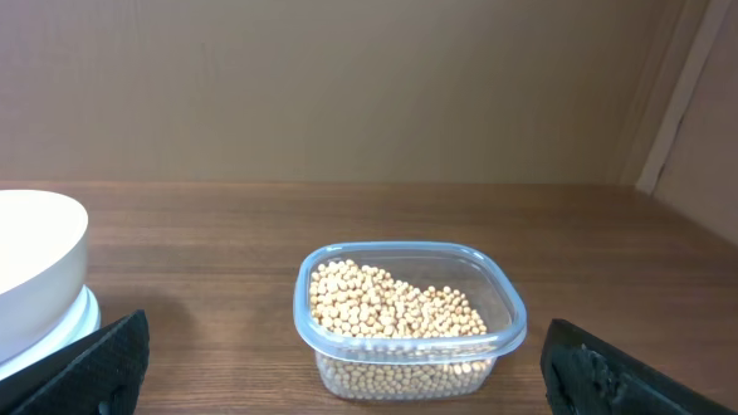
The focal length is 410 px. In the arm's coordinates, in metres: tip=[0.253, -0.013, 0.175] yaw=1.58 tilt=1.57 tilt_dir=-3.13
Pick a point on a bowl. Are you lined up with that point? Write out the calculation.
Bowl: at (16, 228)
Going straight down, the gripper lands: below the image
Error right in the image ≈ -0.274 m
Error up in the image ≈ 0.219 m
Image right, in the arm's axes = (cos(yaw), sin(yaw)) = (cos(1.58), sin(1.58)) = (-0.009, 1.000)
Image up, in the arm's axes = (-sin(yaw), cos(yaw)) = (-1.000, -0.009)
Move = error right · image right + error up · image up = -0.274 · (-0.009, 1.000) + 0.219 · (-1.000, -0.009) = (-0.217, -0.276) m
Target = tip + move = (0.253, -0.013) + (-0.217, -0.276) = (0.036, -0.289) m
Length of the move = √((-0.217)² + (-0.276)²) = 0.351 m
Lined up (within 0.02 m)? 0.351 ≥ 0.02, so no
